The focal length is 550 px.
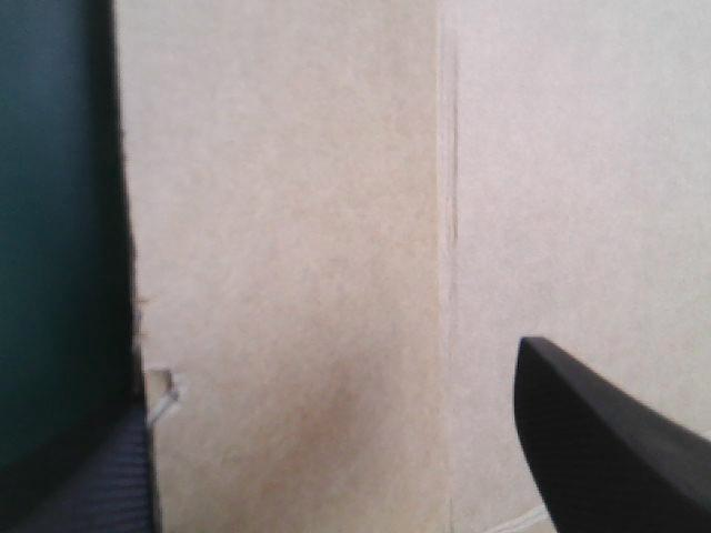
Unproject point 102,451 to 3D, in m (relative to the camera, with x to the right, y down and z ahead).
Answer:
(-0.035, 0.030, 0.079)

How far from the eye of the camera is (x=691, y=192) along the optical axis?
0.738ft

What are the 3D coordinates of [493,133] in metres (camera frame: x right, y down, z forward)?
(0.046, -0.034, 0.177)

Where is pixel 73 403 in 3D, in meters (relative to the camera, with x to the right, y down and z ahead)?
(-0.063, 0.037, 0.126)

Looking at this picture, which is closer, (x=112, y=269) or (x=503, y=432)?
(x=112, y=269)

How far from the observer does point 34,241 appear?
119 mm

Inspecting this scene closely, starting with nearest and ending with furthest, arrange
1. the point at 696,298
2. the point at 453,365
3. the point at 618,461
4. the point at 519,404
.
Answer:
the point at 618,461 → the point at 519,404 → the point at 453,365 → the point at 696,298

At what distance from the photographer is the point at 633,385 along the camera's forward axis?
22.1 cm

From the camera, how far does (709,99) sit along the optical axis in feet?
0.733

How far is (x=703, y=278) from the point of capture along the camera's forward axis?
0.235m

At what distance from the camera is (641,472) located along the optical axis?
72 mm

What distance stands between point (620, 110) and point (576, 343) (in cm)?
8.7

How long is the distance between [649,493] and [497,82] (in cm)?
13.4

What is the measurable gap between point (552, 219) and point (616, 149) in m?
0.038

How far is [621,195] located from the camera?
207 mm

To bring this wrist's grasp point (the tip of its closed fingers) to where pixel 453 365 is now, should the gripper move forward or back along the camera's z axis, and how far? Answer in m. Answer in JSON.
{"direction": "forward", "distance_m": 0.059}

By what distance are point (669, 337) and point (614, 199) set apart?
68 mm

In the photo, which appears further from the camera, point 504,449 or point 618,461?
point 504,449

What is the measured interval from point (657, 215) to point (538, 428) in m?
0.144

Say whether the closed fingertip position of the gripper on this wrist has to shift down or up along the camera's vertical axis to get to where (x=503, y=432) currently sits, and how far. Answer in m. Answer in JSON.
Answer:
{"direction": "down", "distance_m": 0.036}

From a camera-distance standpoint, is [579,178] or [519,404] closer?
[519,404]

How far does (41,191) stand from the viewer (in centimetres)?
11.8

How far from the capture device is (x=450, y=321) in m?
0.177

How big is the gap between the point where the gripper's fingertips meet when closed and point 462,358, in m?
0.070

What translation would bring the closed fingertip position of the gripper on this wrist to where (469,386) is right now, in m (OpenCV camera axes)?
(0.038, 0.018, 0.063)

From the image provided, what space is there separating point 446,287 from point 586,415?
8.7cm

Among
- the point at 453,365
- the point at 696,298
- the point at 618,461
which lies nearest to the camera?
the point at 618,461
